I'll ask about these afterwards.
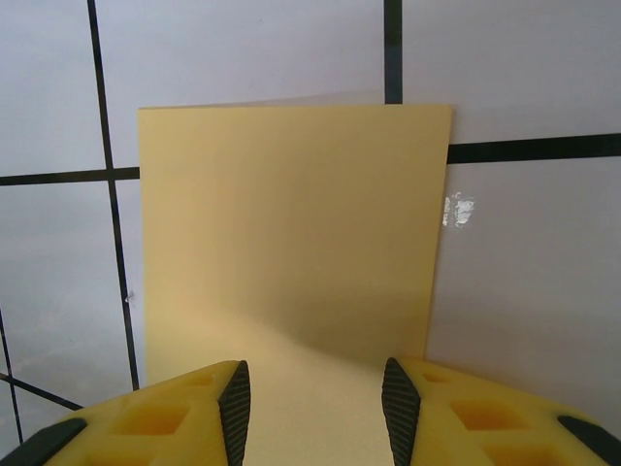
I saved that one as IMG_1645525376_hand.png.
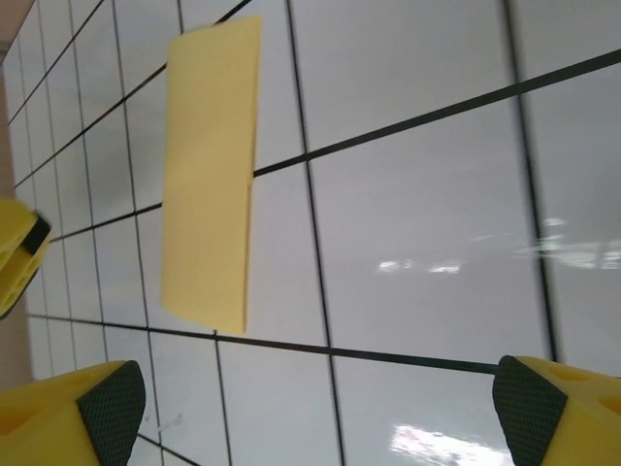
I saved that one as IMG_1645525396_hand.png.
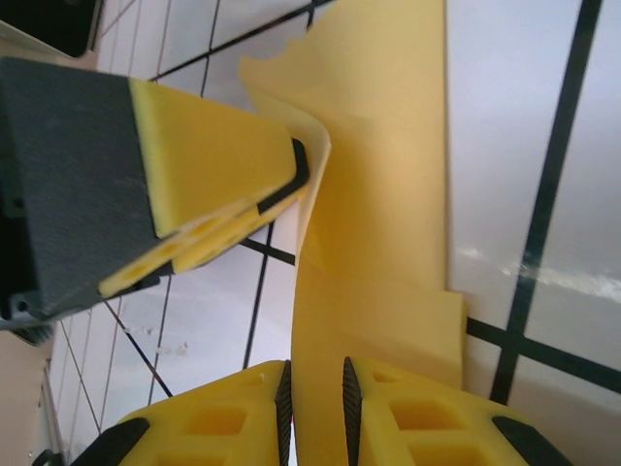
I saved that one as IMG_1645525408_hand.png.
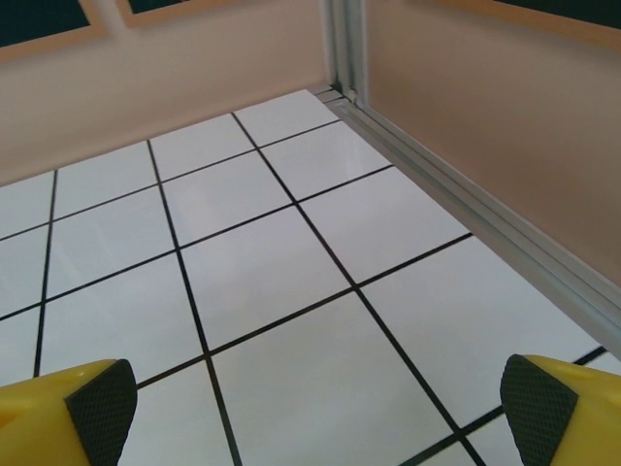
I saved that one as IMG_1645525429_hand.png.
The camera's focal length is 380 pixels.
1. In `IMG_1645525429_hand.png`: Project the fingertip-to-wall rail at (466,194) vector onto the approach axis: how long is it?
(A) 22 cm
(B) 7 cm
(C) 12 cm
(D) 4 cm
(A)
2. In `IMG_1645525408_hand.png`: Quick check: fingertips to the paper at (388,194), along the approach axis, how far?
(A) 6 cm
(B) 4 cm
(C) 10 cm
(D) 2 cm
(B)
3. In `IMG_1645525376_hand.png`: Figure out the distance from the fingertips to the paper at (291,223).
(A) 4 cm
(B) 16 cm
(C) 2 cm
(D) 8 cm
(A)
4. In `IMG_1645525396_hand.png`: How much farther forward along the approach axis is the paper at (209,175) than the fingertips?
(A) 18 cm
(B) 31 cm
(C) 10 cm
(A)
